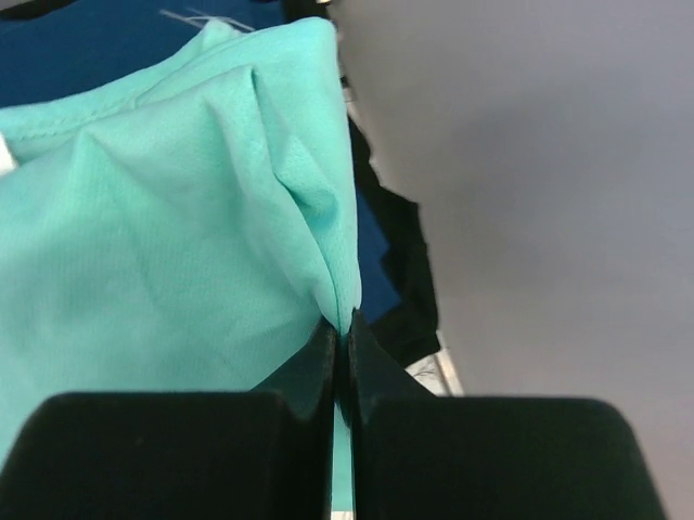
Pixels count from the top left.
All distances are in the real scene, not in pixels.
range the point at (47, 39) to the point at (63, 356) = 0.13 m
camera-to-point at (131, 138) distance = 0.15 m
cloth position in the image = (183, 217)
